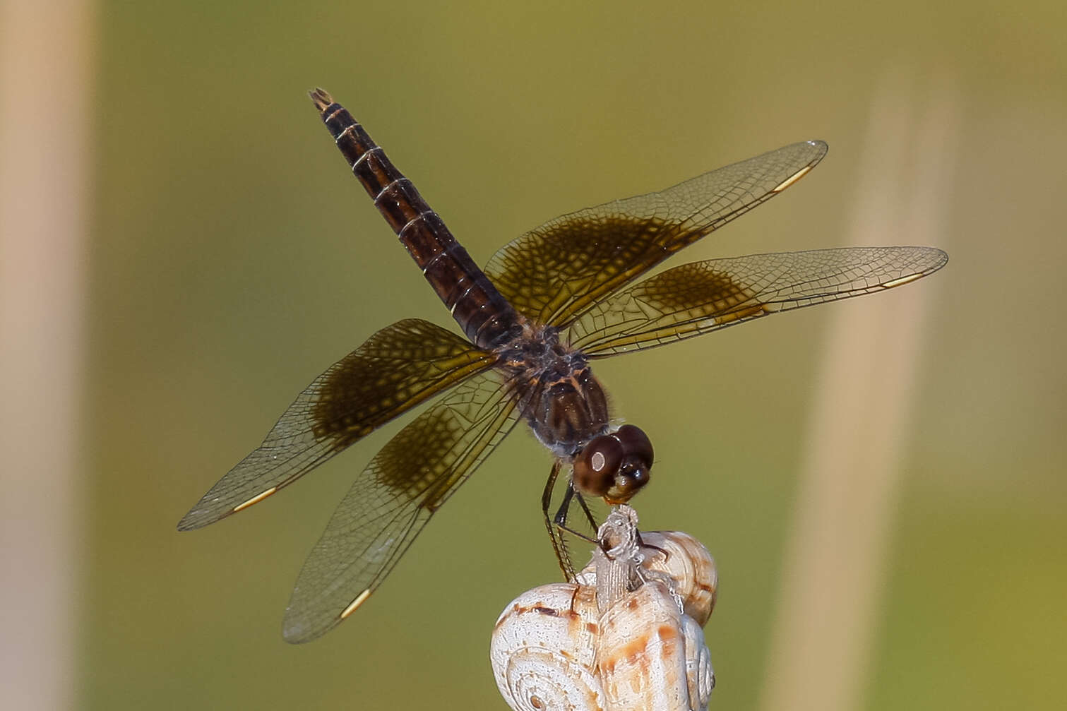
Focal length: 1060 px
So how long's the dragonfly in inches? -> 1.9
